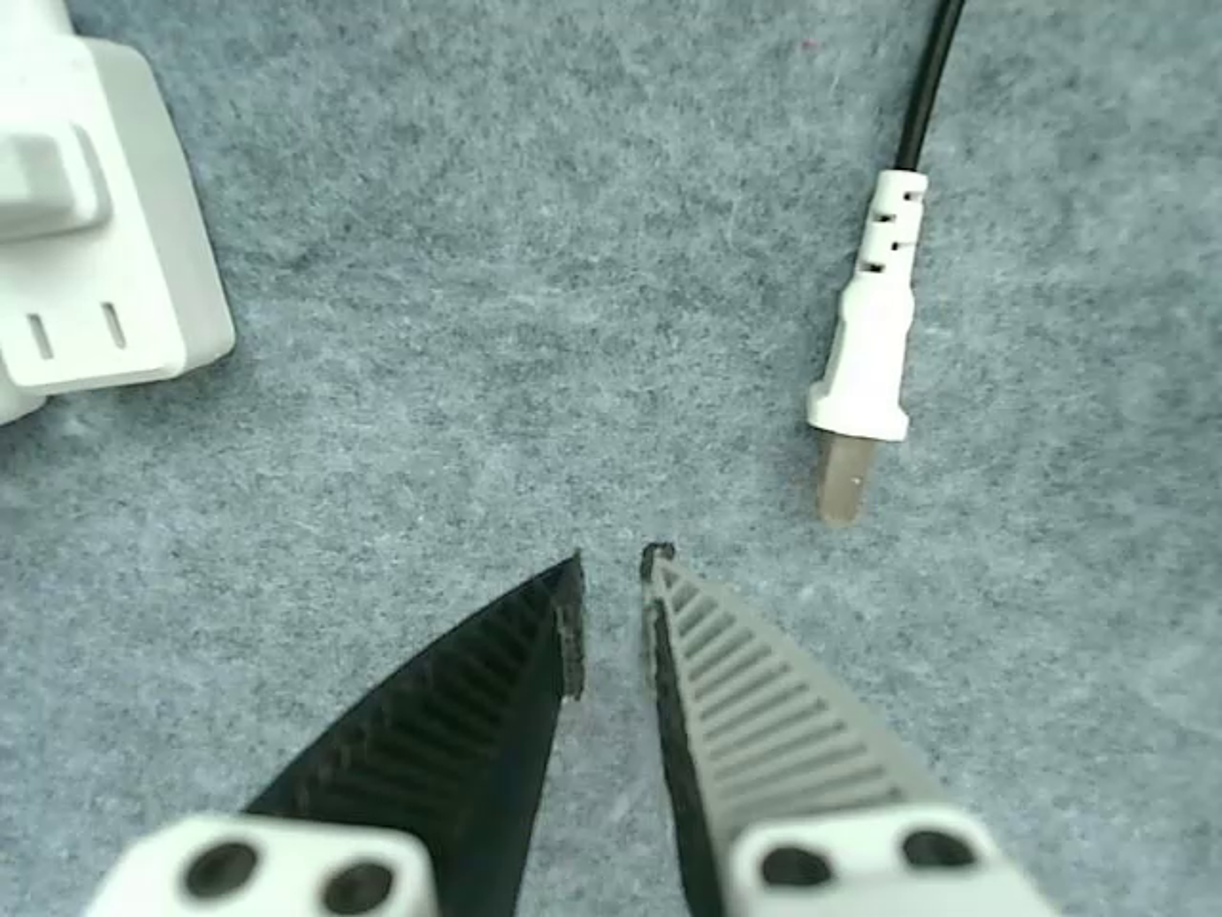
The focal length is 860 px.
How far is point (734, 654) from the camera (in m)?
0.103
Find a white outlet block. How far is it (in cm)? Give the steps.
Position in the image: (96, 230)
Edges: (118, 44), (118, 386)
Span in the image = 386 - 44 = 342 px
True span ~ 4.9 cm
Distance from the camera = focal length * true span / span in the image = 860 * 4.9 / 342 = 12.3 cm
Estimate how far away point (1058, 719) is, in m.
0.170
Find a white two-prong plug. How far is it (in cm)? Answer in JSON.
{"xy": [869, 344], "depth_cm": 12.6}
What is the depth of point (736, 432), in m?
0.150
